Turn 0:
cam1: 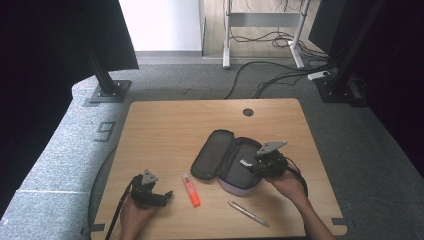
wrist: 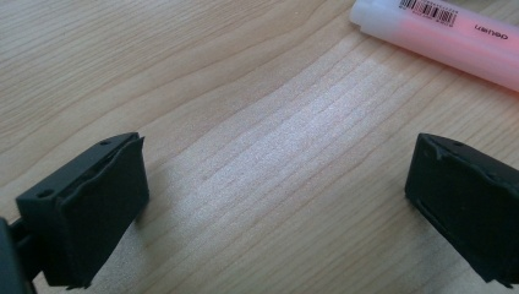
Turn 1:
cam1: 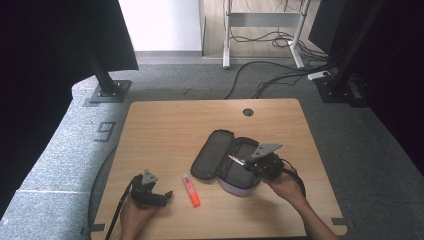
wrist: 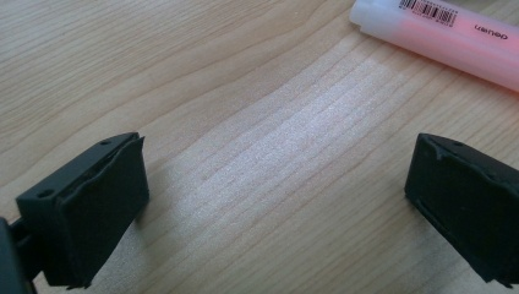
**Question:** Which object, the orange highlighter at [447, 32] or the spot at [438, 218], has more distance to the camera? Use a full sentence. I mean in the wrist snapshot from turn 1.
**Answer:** Comparing how far the orange highlighter at [447, 32] and the spot at [438, 218] are from the camera, the farther is the orange highlighter at [447, 32].

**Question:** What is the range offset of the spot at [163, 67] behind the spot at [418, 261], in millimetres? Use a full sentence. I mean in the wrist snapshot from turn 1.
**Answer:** Relative to the camera, the spot at [163, 67] is deeper than the spot at [418, 261] by 29 mm.

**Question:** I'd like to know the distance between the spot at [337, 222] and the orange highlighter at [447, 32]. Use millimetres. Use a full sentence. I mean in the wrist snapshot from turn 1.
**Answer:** The Euclidean distance from the spot at [337, 222] to the orange highlighter at [447, 32] measures 89 mm.

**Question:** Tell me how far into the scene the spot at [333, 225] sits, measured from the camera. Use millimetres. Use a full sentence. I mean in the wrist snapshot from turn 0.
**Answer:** The spot at [333, 225] sits 90 mm from the camera.

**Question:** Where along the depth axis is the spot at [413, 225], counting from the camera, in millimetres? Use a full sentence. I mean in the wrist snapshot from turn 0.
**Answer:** Along the camera's viewing axis, the spot at [413, 225] is 90 mm out.

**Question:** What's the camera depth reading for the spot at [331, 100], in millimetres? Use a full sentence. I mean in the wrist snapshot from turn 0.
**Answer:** From the lens, the spot at [331, 100] is about 109 mm away.

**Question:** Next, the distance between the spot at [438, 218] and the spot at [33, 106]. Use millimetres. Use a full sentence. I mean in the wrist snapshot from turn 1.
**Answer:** Going straight from the spot at [438, 218] to the spot at [33, 106] covers 149 mm.

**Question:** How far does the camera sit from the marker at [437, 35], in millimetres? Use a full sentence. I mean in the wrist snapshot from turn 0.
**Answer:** Along the camera's viewing axis, the marker at [437, 35] is 108 mm out.

